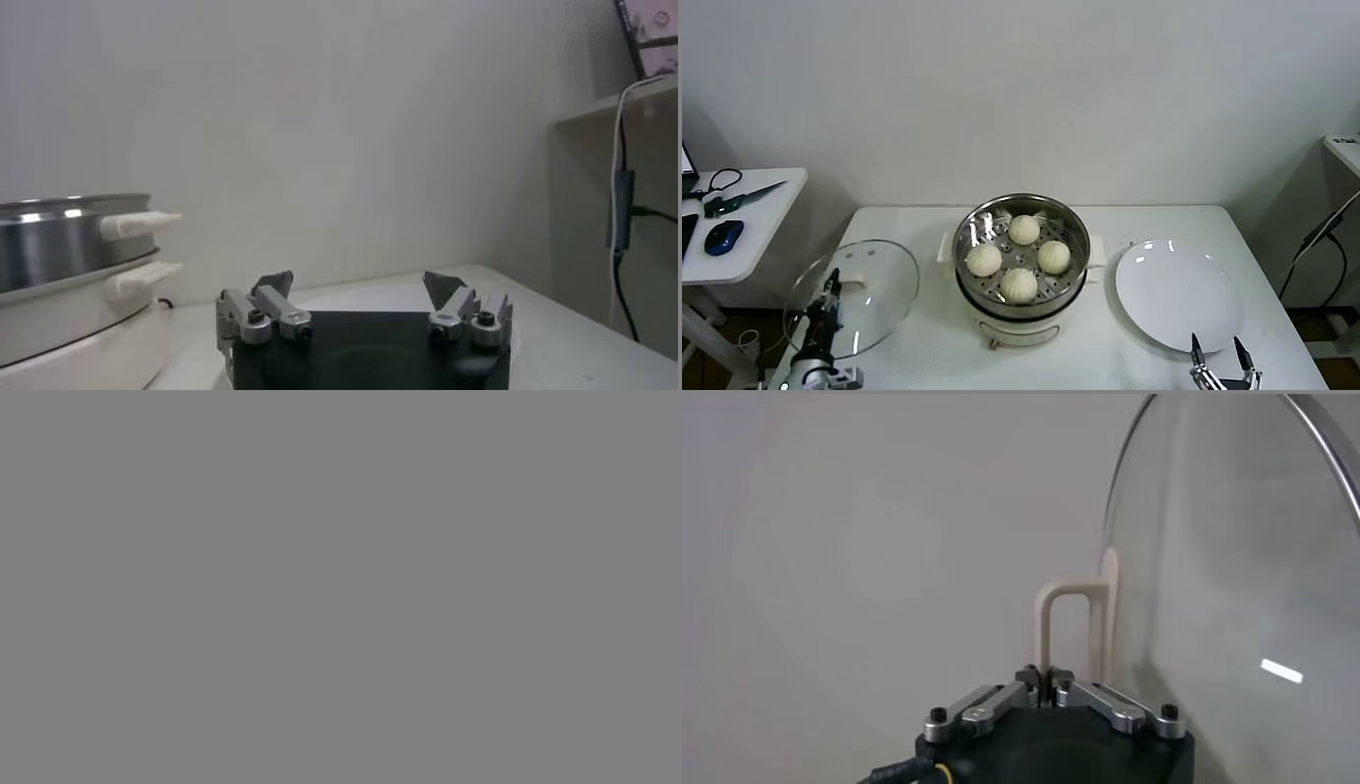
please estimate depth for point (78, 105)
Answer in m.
0.684 m.

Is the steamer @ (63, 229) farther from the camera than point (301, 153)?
Nope.

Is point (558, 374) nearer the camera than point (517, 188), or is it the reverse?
Point (558, 374).

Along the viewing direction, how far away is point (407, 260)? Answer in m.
0.728 m.

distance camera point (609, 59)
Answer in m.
0.730 m.

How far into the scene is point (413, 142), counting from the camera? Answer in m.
0.717 m.

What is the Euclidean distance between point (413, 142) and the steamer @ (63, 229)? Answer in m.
0.587 m.

